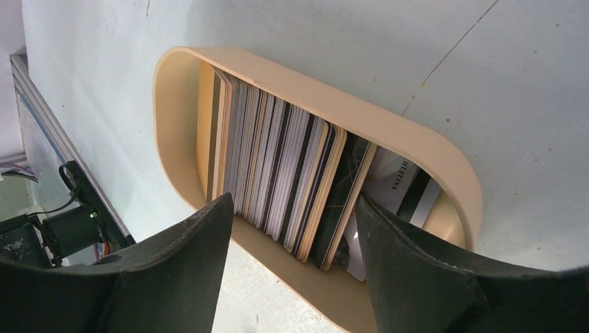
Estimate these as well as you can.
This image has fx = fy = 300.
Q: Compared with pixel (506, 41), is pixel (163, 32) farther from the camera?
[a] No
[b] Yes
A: b
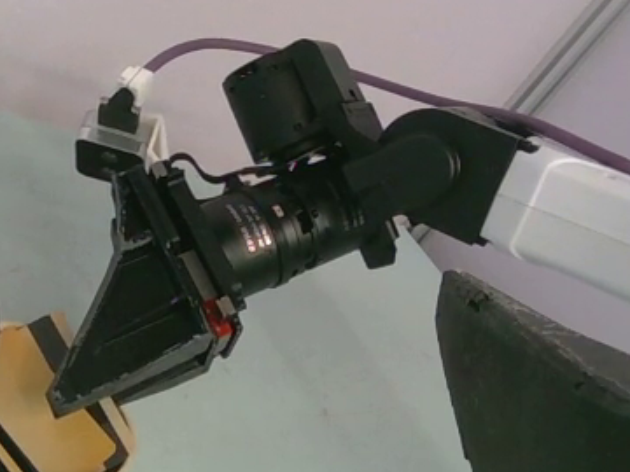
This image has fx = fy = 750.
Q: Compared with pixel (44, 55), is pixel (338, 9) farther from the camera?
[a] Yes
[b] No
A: a
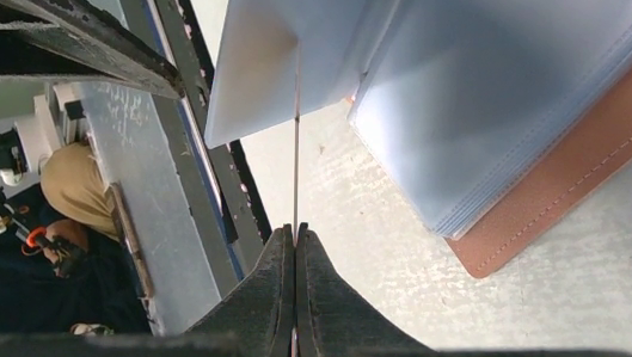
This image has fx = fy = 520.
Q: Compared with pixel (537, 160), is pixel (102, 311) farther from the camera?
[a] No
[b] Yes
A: b
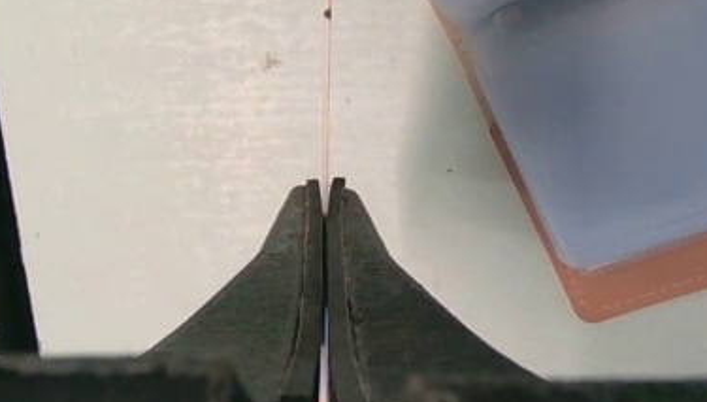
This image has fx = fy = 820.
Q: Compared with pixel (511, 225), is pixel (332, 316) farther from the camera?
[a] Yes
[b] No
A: b
